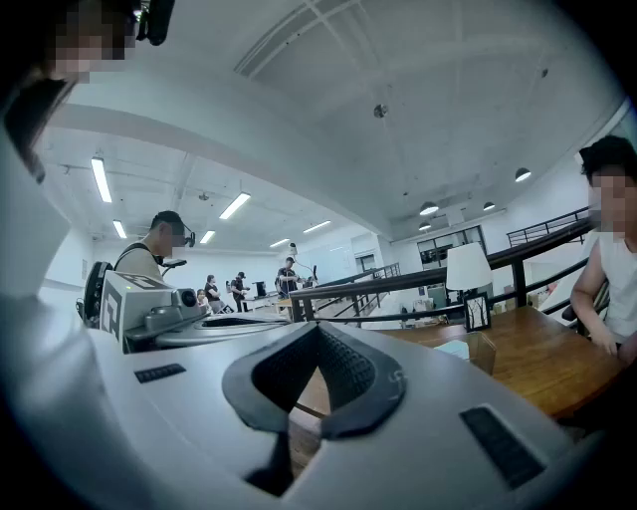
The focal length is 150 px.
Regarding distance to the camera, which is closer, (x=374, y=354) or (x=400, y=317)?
(x=374, y=354)

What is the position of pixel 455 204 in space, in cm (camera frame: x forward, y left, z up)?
(426.9, -486.1, 166.7)

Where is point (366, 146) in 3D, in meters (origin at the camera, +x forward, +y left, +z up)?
(2.417, -0.846, 1.928)

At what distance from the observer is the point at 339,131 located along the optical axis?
2.057m

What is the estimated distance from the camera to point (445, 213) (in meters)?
4.564

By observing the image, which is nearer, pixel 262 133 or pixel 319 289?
pixel 319 289

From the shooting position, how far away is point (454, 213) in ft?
14.282

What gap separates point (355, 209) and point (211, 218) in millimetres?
3908

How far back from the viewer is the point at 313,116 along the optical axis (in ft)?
5.580

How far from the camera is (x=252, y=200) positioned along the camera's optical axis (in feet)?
11.261

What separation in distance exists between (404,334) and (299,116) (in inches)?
101.10

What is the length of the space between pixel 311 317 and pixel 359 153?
9.662ft

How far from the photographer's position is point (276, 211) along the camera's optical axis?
4179 mm

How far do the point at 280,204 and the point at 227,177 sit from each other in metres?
1.590

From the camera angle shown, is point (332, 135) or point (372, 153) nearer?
point (332, 135)

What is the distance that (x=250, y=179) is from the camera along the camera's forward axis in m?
2.736

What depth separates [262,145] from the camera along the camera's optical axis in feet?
4.003

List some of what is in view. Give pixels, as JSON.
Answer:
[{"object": "tissues", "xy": [455, 347]}, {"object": "holder", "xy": [485, 352]}]
